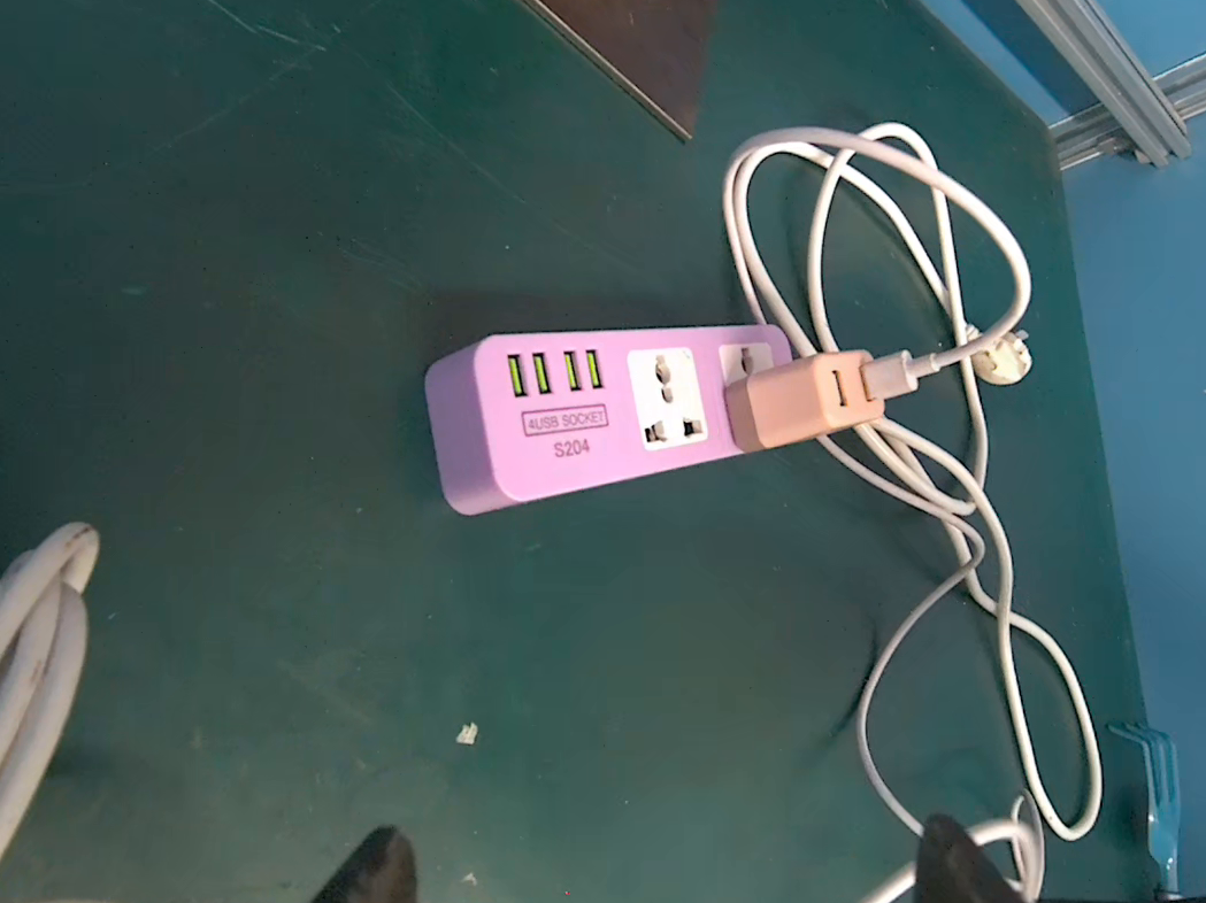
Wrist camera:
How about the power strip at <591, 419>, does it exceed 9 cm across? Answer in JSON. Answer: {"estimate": false}
